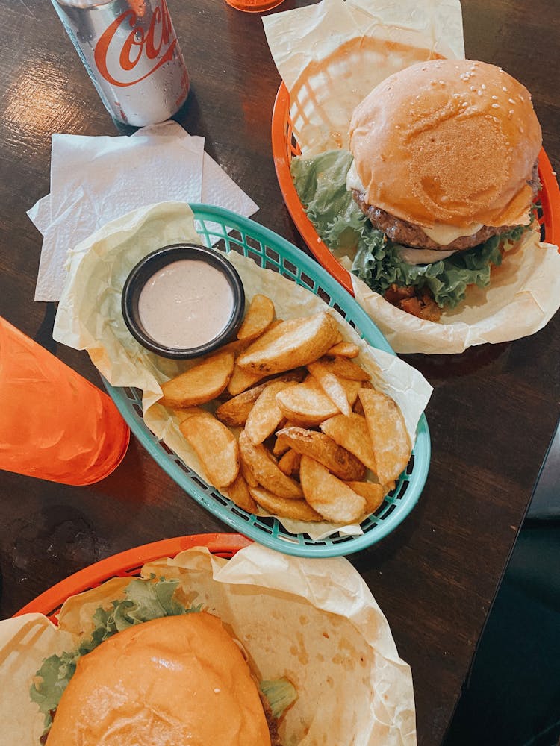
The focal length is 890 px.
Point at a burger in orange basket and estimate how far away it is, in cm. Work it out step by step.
Location: (431, 183)
Edges: (368, 283), (498, 69)
Size in the image = sqrt((498 - 368)^2 + (283 - 69)^2) = 250 px
Actual size ≈ 14.1 cm
Distance from the camera = focal length * actual size / size in the image = 890 * 14.1 / 250 = 50.2 cm
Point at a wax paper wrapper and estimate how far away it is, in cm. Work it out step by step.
Location: (148, 369)
Edges: (68, 274), (417, 420)
Size in the image = sqrt((417 - 68)^2 + (420 - 274)^2) = 378 px
Actual size ≈ 20.6 cm
Distance from the camera = focal length * actual size / size in the image = 890 * 20.6 / 378 = 48.5 cm
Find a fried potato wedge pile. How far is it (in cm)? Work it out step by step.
Location: (292, 420)
Edges: (200, 359), (393, 487)
Size in the image = sqrt((393 - 200)^2 + (487 - 359)^2) = 232 px
Actual size ≈ 12.2 cm
Distance from the camera = focal length * actual size / size in the image = 890 * 12.2 / 232 = 46.8 cm
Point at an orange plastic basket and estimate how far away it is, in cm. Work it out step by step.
Location: (130, 567)
Edges: (16, 614), (240, 533)
Size in the image = sqrt((240 - 16)^2 + (614 - 533)^2) = 238 px
Actual size ≈ 12.5 cm
Distance from the camera = focal length * actual size / size in the image = 890 * 12.5 / 238 = 46.7 cm
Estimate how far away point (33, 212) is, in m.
0.556
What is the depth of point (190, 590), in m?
0.486
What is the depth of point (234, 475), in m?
0.460
